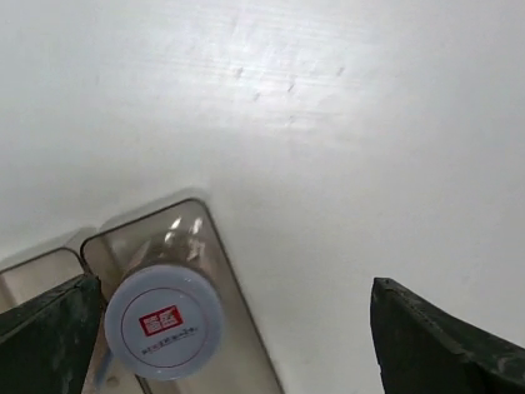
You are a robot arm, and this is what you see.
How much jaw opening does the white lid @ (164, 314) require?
6.0 centimetres

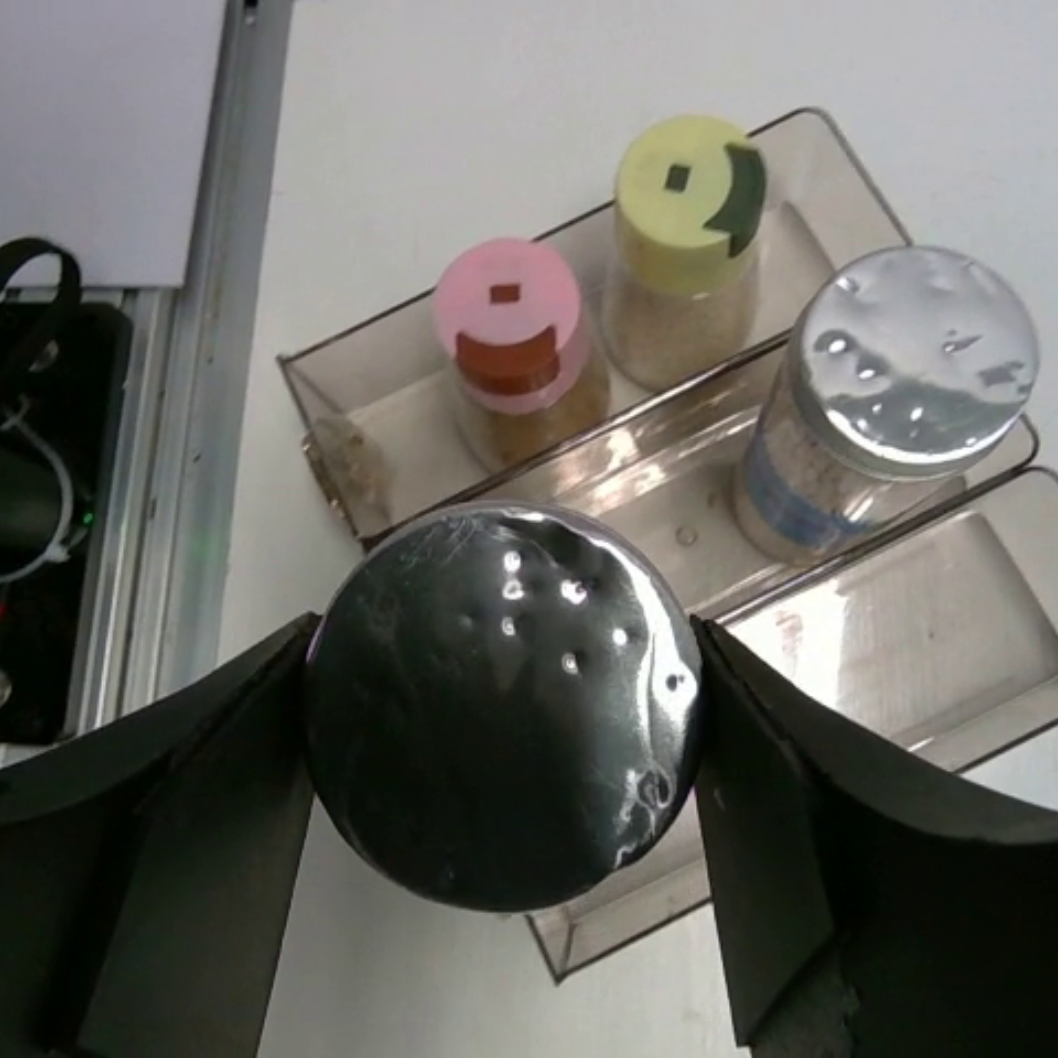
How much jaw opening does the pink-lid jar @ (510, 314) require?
4.4 centimetres

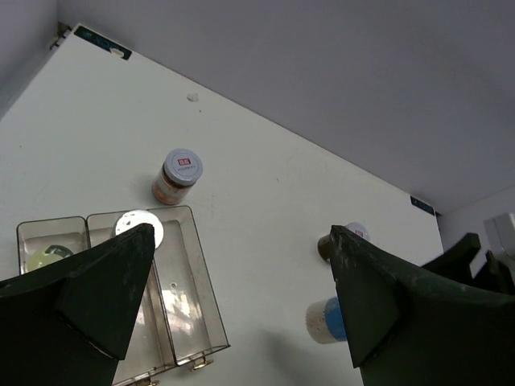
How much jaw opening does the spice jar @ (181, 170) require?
5.7 centimetres

